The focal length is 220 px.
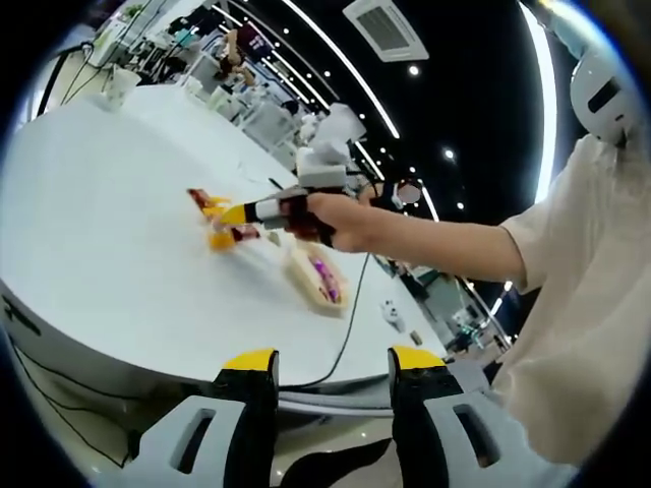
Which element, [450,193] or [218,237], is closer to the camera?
[218,237]

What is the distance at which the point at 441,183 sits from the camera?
419.6cm

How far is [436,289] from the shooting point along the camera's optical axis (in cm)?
486.4

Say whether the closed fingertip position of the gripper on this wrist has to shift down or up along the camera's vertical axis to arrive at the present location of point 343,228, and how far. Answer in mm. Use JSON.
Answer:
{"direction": "up", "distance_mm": 77}

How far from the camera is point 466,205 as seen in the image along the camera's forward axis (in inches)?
154.49

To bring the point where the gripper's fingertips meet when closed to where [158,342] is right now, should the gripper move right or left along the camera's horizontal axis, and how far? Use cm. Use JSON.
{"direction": "left", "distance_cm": 15.4}

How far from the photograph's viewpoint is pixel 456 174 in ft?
11.589

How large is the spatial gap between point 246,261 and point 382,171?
17.882ft

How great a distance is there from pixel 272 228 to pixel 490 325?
234.76 inches

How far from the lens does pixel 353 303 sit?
609 millimetres

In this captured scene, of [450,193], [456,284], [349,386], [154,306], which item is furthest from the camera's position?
[456,284]

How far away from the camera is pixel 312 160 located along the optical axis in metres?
0.278

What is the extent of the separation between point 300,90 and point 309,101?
44.8 cm

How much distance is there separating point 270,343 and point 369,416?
163 millimetres

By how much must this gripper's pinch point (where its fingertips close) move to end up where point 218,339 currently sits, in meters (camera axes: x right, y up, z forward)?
(-0.120, -0.048, 0.076)

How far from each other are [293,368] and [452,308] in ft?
17.918

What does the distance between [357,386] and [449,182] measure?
183.77 inches

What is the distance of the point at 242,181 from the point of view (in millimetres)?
554

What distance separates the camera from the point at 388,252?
0.876ft

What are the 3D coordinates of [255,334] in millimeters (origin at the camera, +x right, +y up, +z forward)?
(-95, -111, 252)

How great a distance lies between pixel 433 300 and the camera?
482.2 cm

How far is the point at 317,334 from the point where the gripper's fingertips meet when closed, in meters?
0.261

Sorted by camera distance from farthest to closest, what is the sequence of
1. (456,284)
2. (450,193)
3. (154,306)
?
(456,284), (450,193), (154,306)

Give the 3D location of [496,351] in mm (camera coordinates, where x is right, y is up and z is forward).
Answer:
(4236, -2591, 3777)

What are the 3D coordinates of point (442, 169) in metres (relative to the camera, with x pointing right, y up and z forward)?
(2.336, 1.641, 3.801)

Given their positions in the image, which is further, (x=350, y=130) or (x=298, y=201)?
(x=350, y=130)

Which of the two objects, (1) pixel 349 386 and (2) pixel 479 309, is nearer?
(1) pixel 349 386
